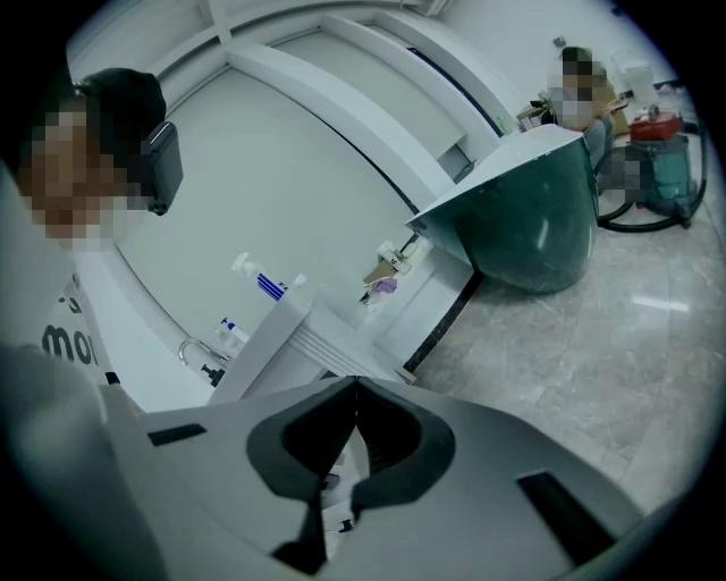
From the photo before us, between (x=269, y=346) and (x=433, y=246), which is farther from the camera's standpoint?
(x=433, y=246)

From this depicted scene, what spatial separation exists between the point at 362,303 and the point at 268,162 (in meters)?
0.967

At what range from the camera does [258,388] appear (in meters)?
0.274

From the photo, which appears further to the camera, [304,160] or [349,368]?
[304,160]

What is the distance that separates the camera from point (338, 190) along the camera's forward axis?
0.894 metres

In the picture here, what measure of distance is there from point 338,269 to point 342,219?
11.23 inches

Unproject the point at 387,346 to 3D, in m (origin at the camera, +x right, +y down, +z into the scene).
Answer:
(0.143, 0.280, 0.855)

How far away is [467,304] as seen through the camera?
0.933 m

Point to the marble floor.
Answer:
(589, 339)

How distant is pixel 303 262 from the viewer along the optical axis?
0.896 metres

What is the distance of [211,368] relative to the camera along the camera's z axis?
602 millimetres

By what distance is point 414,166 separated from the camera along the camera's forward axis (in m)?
0.782

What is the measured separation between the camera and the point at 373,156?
85.9 centimetres

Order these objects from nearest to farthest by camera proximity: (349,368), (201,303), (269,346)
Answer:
(269,346) → (349,368) → (201,303)

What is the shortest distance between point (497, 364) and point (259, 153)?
159.9cm

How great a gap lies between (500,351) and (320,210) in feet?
3.710

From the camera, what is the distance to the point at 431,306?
89.2 centimetres

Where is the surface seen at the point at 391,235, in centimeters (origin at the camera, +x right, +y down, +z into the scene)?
(20.0, -35.2, 102.1)
